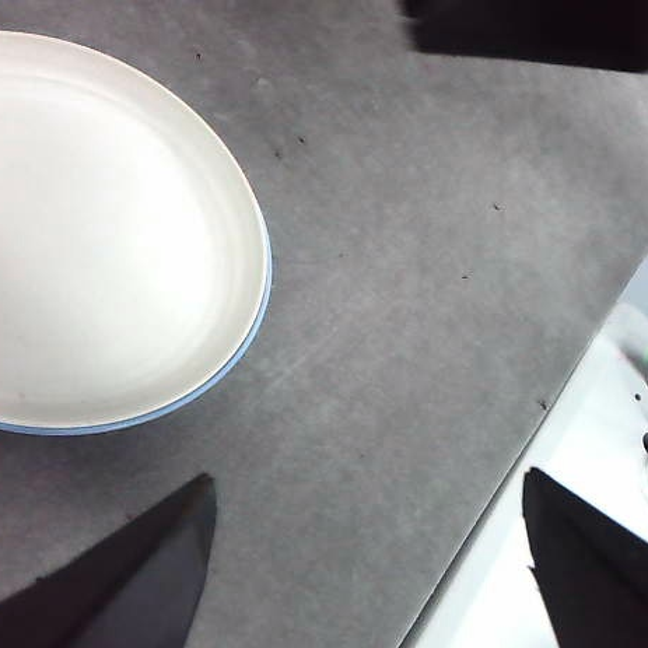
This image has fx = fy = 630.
Q: how far are the fingertips from the white plate seen at [91, 238]? I need it in m. 0.247 m.
